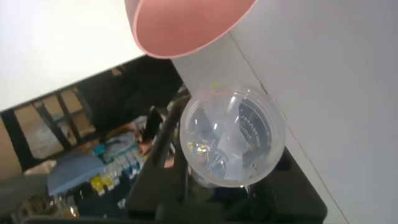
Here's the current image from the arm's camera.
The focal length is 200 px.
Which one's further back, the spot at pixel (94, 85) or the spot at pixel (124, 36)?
the spot at pixel (94, 85)
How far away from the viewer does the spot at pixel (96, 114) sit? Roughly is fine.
98 cm
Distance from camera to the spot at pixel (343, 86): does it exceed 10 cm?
yes
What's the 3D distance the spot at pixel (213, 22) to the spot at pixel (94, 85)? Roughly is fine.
89 cm
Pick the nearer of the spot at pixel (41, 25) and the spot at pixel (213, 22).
the spot at pixel (41, 25)
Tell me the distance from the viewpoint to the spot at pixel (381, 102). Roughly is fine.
25 cm
